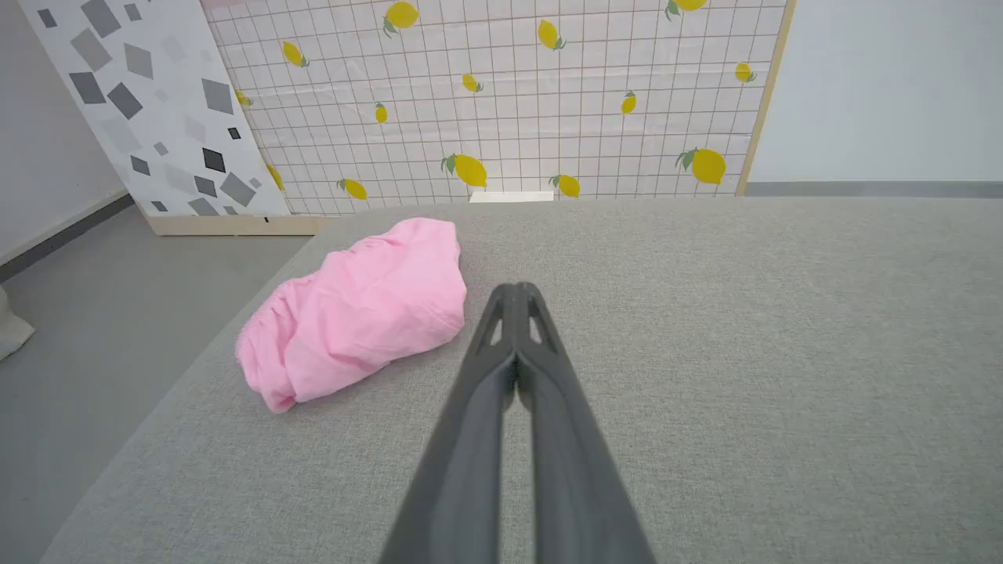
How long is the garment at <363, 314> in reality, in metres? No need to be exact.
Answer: That's around 0.15 metres.
